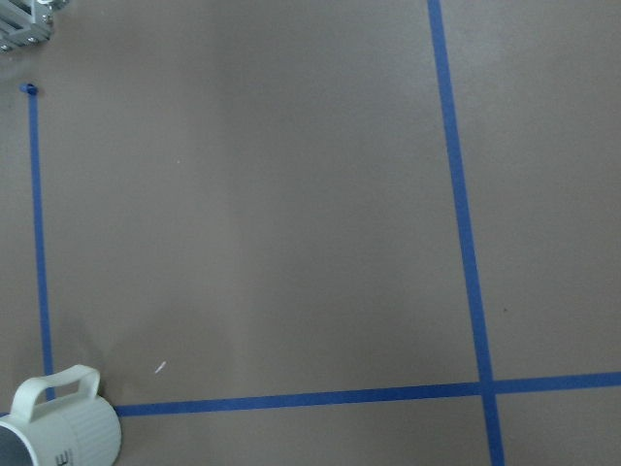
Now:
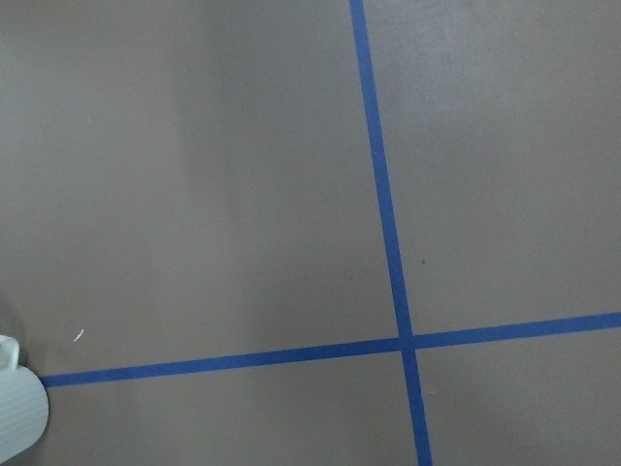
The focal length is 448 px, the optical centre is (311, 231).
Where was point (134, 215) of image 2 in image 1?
[216, 252]
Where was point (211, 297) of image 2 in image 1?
[290, 335]
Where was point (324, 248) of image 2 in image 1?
[405, 291]
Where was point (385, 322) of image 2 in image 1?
[465, 366]
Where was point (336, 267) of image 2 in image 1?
[416, 310]
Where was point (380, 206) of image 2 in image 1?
[462, 253]
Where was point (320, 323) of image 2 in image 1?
[400, 365]
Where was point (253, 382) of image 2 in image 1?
[331, 421]
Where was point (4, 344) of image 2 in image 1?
[86, 376]
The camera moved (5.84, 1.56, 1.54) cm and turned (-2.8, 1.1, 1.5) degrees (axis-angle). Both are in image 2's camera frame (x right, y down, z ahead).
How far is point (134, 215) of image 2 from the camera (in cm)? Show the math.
Match in image 1: (216, 252)
Lens distortion: small
Corrected for the turn = (216, 252) rotated by (2.8, -1.1, -1.5) degrees = (207, 233)
Shift in x = 207 - 134 = 73 px
Pixels from centre = 207 - 311 = -104 px
Depth = (focal length * move right - pixels from centre * move ahead) / shift = (448 * 5.84 - (-104) * 1.54) / 73 = (2616.32 - (-160.16)) / 73 = 2776.48 / 73 = 38.0 cm
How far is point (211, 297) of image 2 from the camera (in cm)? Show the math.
Match in image 1: (290, 335)
Lens distortion: small
Corrected for the turn = (290, 335) rotated by (2.8, -1.1, -1.5) degrees = (284, 313)
Shift in x = 284 - 211 = 73 px
Pixels from centre = 284 - 311 = -27 px
Depth = (focal length * move right - pixels from centre * move ahead) / shift = (448 * 5.84 - (-27) * 1.54) / 73 = (2616.32 - (-41.58)) / 73 = 2657.9 / 73 = 36.4 cm
